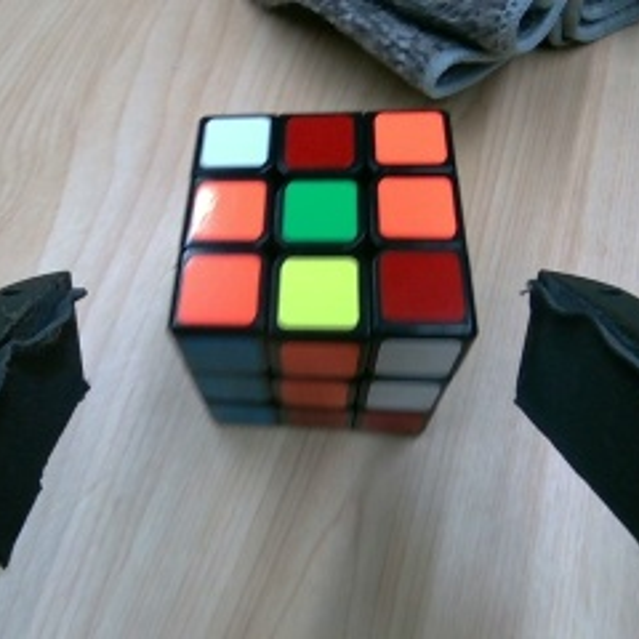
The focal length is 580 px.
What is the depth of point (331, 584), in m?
0.135
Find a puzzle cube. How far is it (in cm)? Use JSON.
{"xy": [326, 312], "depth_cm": 10.4}
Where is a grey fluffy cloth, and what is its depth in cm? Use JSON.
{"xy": [443, 41], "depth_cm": 17.2}
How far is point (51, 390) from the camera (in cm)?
9.1
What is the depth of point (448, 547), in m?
0.136
